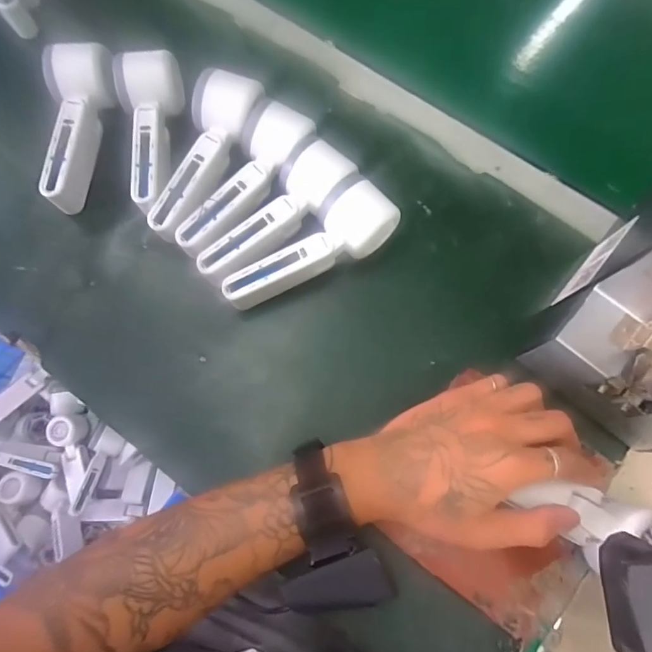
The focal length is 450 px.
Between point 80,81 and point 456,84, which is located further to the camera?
point 456,84

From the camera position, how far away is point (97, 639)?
0.859ft

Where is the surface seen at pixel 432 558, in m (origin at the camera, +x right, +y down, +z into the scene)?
(0.075, 0.166, 0.322)

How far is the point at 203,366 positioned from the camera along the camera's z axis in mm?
401

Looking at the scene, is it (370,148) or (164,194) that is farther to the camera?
(370,148)

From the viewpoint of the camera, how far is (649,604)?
233 mm

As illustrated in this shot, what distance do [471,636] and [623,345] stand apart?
0.25 meters

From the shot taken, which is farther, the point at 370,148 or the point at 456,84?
the point at 456,84

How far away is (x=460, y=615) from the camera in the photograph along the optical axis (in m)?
0.35

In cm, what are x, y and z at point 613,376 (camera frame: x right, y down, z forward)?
(20.2, 3.5, 32.0)

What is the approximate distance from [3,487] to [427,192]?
2.646ft

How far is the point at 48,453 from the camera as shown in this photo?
2.597ft

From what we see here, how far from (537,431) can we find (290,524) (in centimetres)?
17.3

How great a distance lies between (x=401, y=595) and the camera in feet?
1.18

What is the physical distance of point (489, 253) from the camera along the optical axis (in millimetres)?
429

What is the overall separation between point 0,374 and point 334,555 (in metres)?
0.77

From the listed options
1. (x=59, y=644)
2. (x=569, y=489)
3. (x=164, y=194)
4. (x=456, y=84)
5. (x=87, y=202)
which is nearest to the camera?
(x=59, y=644)

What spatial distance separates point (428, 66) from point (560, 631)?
630 millimetres

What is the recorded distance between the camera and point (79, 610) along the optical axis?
0.26m

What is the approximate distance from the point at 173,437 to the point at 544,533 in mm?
290

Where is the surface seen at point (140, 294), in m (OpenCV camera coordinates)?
(-0.173, -0.029, 0.417)

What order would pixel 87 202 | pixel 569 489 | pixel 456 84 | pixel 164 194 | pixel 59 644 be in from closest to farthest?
pixel 59 644 → pixel 569 489 → pixel 164 194 → pixel 87 202 → pixel 456 84

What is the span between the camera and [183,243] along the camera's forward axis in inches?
15.32
